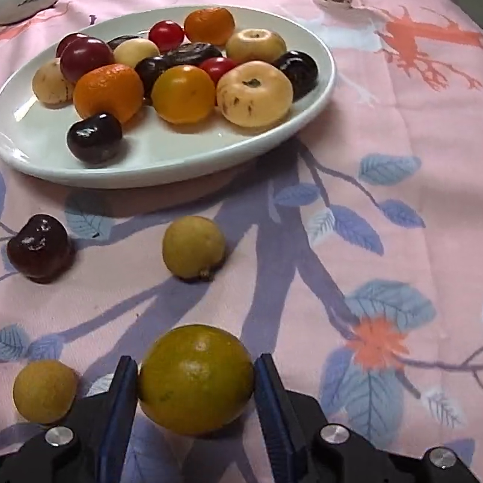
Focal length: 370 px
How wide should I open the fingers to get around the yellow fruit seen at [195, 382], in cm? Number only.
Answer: 4
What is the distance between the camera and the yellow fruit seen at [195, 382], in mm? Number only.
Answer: 110
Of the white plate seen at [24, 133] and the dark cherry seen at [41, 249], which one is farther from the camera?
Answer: white plate
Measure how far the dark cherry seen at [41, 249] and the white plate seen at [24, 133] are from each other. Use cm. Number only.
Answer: 13
